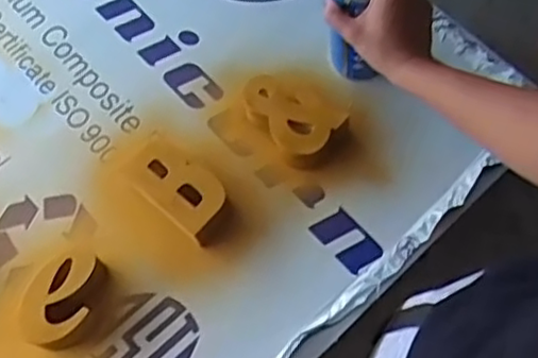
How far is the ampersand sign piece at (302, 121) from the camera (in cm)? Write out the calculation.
Opposite edges: (259, 75), (330, 155)
Actual size: about 11.7 cm
Size in pixels = sqrt((330 - 259)^2 + (155 - 75)^2) = 107 px
Focal length: about 690 px
Depth = focal length * actual size / size in pixels = 690 * 11.7 / 107 = 75.4 cm
